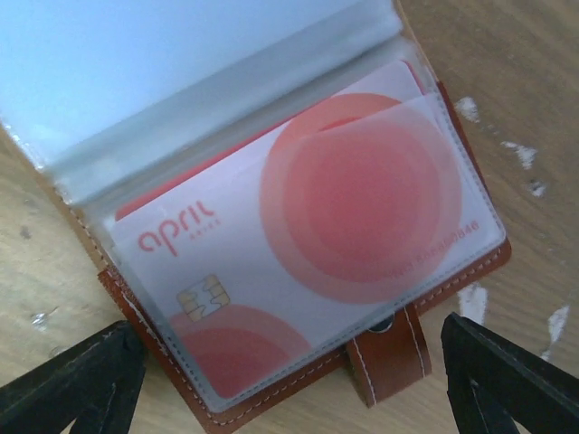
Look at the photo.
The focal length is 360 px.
Does the end effector need a leftward or rightward shift to align with the card holder near <388, 367>? -> Should be right.
Does the end effector need a leftward or rightward shift to align with the red-and-white card near <343, 209>? -> Should be right.
How far forward must the end effector still travel before its fingertips draw level with the red-and-white card near <343, 209>, in inches? -> About 0.5 inches along the axis.
